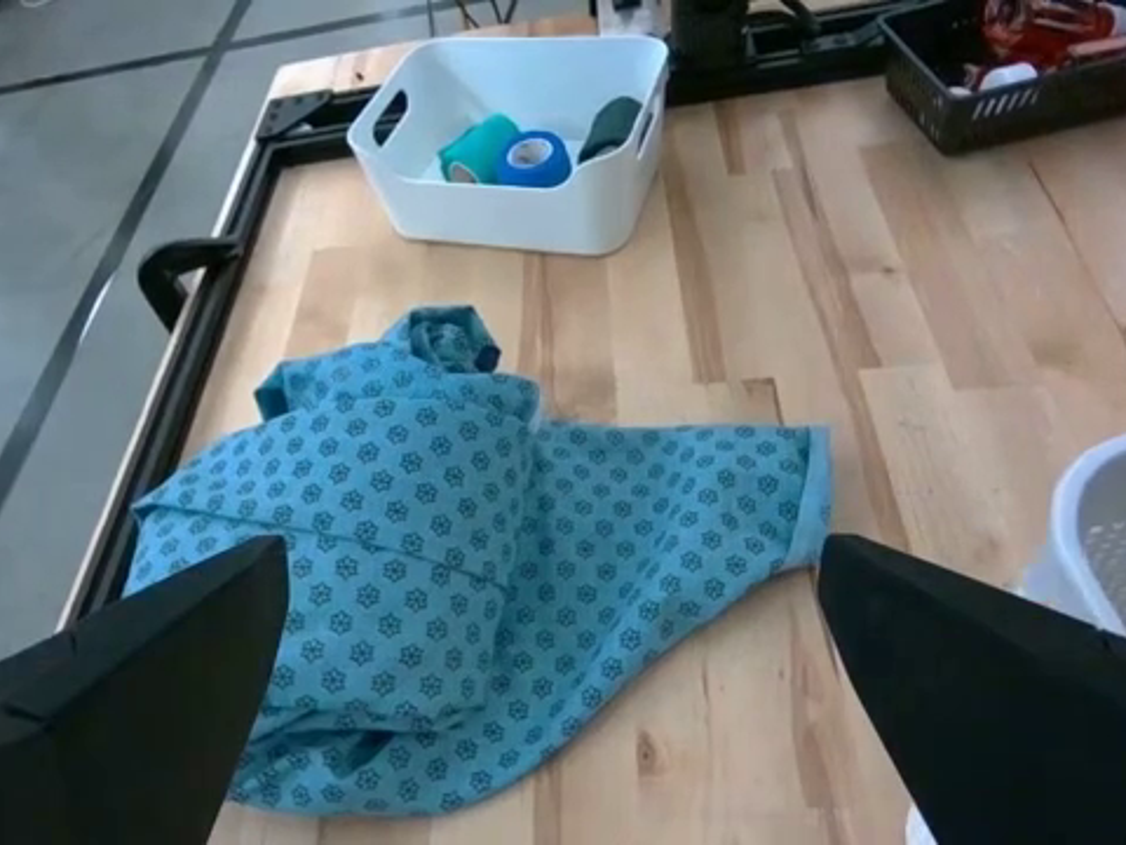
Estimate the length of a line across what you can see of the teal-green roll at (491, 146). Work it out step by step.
True size: about 6.0 cm
Endpoints: (449, 180), (518, 126)
Apparent size = sqrt((518 - 449)^2 + (180 - 126)^2) = 88 px
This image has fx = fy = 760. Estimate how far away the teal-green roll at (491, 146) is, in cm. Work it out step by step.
Depth = focal length * true size / apparent size = 760 * 6.0 / 88 = 51.8 cm
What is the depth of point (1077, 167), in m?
0.455
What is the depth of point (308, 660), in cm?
30.5
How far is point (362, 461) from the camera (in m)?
0.329
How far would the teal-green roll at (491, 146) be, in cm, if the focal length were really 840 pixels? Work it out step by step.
Depth = focal length * true size / apparent size = 840 * 6.0 / 88 = 57.3 cm
